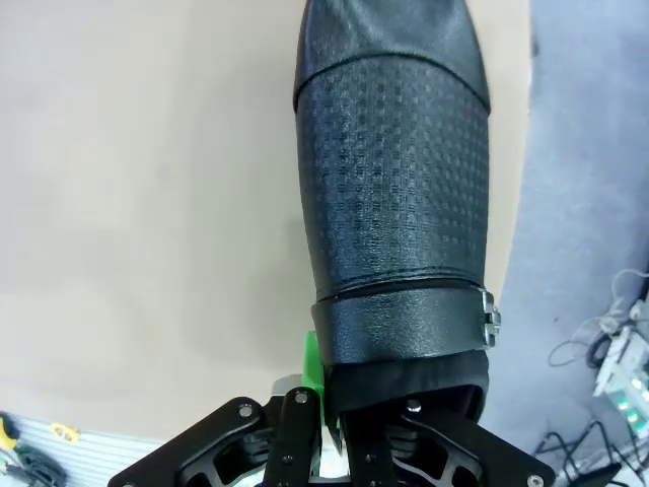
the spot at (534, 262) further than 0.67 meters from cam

yes

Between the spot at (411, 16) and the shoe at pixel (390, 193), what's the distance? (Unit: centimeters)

approx. 6.3 centimeters

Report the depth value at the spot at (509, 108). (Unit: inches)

approx. 7.9 inches

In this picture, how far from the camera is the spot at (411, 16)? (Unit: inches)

approx. 4.1 inches

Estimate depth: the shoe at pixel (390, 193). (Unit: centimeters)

approx. 10.7 centimeters

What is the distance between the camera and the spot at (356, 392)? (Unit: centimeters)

approx. 10.3 centimeters

